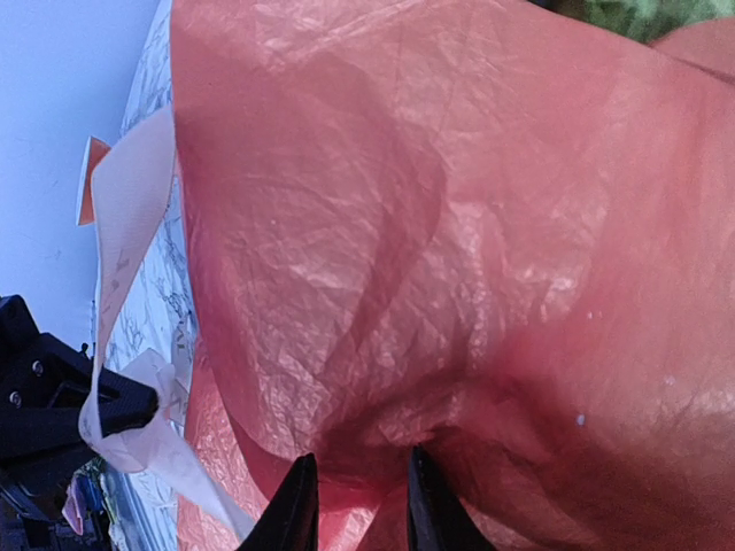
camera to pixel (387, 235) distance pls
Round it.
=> 9 cm.
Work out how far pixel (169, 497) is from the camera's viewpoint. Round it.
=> About 27 cm from the camera.
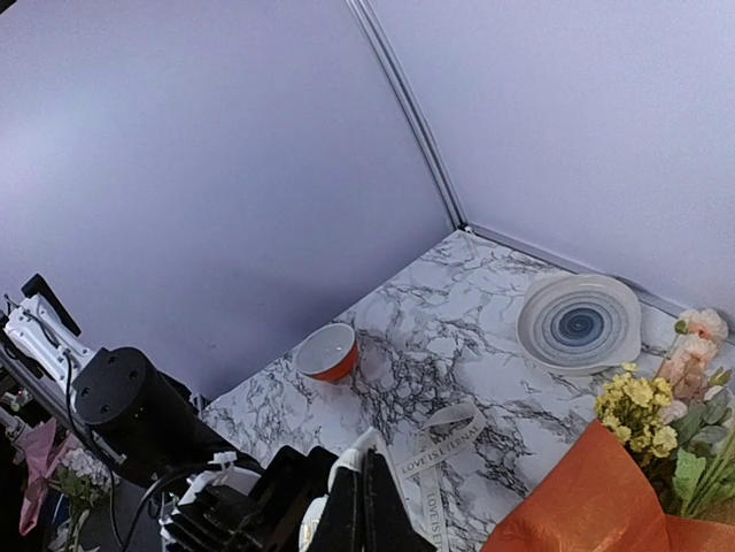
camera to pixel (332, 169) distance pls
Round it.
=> 80 cm.
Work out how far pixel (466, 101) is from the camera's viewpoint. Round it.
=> About 65 cm from the camera.
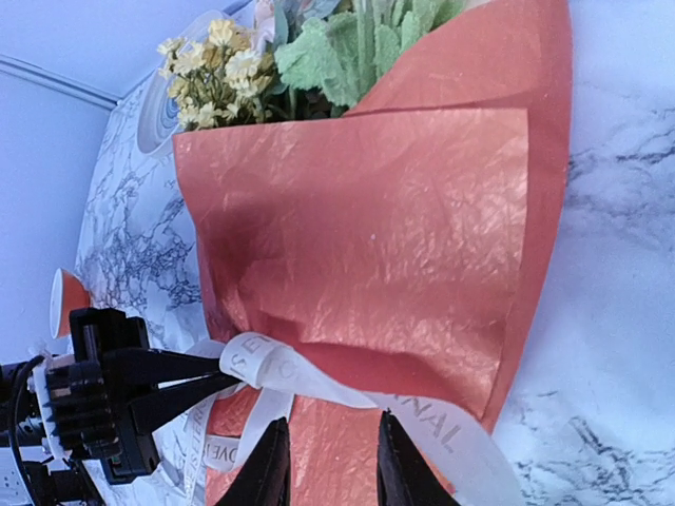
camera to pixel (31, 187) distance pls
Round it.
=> 58 cm.
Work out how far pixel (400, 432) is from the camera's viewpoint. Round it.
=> About 8 cm from the camera.
